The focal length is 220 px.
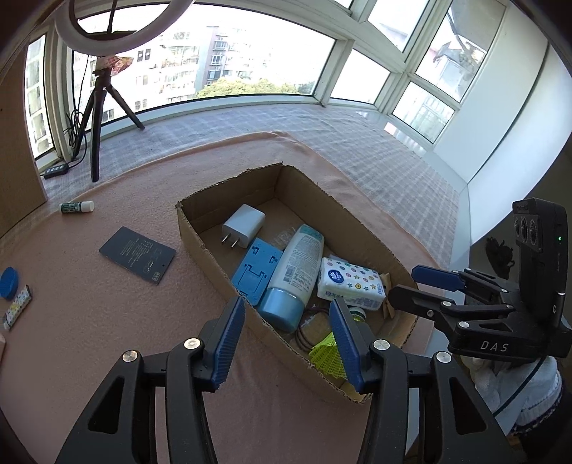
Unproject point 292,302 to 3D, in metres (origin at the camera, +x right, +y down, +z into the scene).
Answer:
(0.005, 0.058, 0.210)

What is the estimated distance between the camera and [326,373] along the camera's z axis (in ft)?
0.66

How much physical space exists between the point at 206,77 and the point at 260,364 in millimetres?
647

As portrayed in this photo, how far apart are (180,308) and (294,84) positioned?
0.82 metres

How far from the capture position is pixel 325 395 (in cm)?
17.4

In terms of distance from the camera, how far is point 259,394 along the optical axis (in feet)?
0.58

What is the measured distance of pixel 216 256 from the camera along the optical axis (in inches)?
9.71

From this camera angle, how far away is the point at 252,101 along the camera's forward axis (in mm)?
569

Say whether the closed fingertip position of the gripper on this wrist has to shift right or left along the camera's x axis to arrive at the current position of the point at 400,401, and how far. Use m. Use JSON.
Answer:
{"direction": "right", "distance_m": 0.033}

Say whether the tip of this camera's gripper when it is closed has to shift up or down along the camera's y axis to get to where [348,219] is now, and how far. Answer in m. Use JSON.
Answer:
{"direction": "up", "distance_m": 0.065}

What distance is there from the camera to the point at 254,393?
0.575 feet

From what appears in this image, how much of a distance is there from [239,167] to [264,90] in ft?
1.49

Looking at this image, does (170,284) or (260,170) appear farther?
(260,170)

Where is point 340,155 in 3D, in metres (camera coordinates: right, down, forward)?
(0.136, -0.224, 0.518)

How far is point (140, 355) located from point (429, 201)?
2.365 ft

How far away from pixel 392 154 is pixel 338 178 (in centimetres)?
41.5

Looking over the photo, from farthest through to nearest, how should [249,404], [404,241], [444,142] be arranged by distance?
[444,142] > [404,241] > [249,404]

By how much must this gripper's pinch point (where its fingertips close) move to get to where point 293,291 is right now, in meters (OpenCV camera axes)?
(0.007, 0.013, 0.086)

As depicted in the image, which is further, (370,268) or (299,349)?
(370,268)

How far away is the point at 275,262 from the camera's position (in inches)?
10.01

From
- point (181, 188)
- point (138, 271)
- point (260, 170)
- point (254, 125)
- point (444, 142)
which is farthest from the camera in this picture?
point (444, 142)

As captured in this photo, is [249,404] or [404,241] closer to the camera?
[249,404]

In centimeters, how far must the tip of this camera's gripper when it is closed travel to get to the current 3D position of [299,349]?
11.1

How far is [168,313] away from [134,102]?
0.50 meters

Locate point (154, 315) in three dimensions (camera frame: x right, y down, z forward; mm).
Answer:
(-137, 75, 190)

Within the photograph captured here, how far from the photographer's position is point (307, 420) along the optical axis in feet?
0.56

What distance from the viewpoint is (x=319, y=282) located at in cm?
23.2
